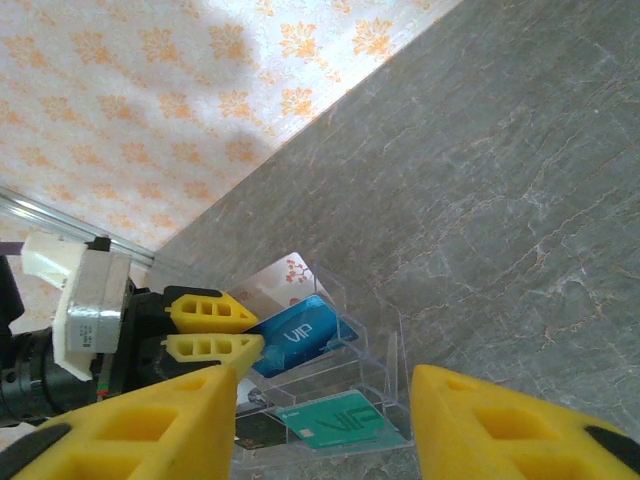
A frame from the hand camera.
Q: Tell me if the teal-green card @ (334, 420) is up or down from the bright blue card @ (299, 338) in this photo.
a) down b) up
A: a) down
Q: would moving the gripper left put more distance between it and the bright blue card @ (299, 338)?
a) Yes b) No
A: b) No
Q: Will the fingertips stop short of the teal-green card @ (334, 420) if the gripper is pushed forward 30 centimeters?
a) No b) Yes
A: a) No
